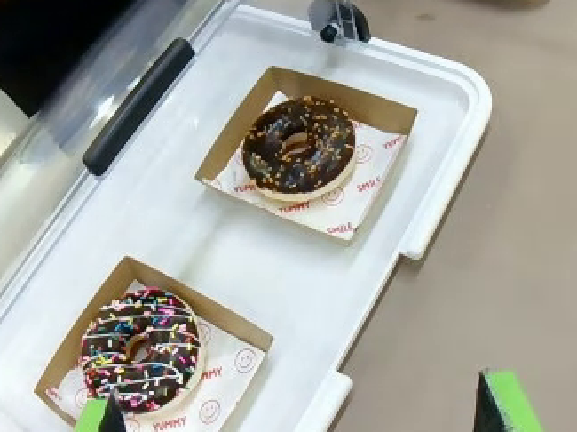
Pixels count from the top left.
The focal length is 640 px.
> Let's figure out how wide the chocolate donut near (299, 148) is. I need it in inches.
Approximately 3.6 in.
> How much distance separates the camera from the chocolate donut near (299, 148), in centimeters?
Approximately 51.2 cm.
